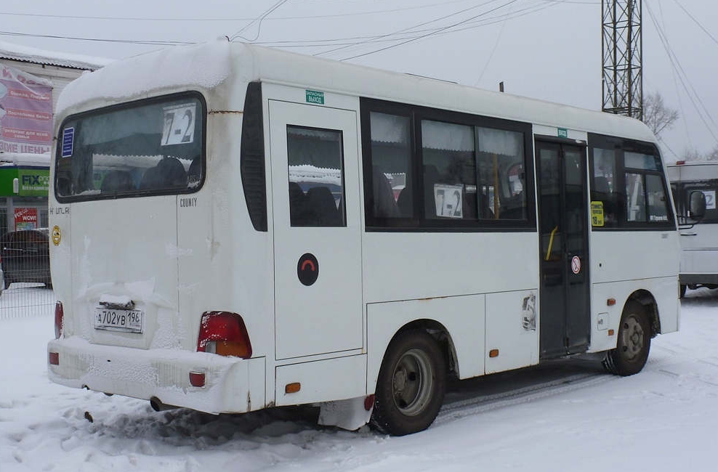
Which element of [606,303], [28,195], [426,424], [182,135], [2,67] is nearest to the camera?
[182,135]

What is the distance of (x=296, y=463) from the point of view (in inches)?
230

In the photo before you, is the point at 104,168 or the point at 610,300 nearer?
the point at 104,168

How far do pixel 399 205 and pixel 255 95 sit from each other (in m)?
1.68

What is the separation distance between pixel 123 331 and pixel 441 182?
2.97 meters

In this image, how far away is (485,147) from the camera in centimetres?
770

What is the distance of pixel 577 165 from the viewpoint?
29.4 ft

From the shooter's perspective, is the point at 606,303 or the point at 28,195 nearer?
the point at 606,303

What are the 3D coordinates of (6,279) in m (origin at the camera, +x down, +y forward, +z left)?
(0.87, 16.08, 6.94)

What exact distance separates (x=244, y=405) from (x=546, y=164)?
447cm

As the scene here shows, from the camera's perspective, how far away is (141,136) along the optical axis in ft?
20.0

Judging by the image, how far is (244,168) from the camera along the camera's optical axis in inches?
220

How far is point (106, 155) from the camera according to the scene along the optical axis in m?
6.37

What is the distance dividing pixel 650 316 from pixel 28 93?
77.9 feet

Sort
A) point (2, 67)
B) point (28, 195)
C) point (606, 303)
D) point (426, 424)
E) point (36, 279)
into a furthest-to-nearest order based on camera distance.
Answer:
1. point (2, 67)
2. point (28, 195)
3. point (36, 279)
4. point (606, 303)
5. point (426, 424)

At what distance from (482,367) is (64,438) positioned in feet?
11.9

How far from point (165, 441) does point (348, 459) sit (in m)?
1.47

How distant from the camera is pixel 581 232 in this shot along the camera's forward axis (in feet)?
29.2

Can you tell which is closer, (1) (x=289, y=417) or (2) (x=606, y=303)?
(1) (x=289, y=417)

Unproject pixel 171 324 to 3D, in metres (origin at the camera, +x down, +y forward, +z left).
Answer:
(0.62, 5.71, 1.31)

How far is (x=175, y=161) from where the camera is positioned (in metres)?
5.87

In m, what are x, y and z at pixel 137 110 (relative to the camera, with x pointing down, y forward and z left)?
(-0.95, 6.16, 1.67)

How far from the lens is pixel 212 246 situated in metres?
5.54
